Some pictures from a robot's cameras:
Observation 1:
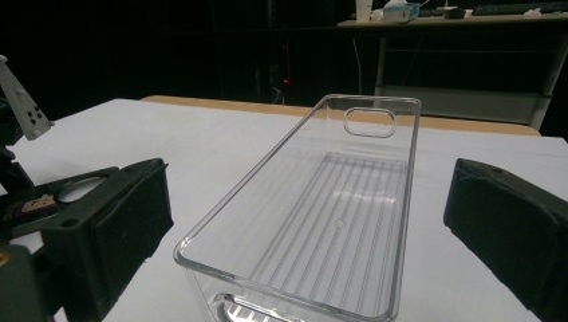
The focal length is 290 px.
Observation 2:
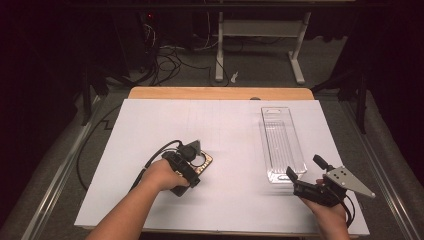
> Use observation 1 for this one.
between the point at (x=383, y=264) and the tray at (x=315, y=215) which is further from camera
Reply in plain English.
It would be the tray at (x=315, y=215).
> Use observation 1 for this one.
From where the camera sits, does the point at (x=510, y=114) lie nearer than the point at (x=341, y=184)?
no
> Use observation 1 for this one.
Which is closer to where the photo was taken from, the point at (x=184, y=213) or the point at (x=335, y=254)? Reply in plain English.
The point at (x=335, y=254) is closer to the camera.
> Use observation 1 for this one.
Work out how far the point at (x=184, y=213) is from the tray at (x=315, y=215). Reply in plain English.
~126 mm
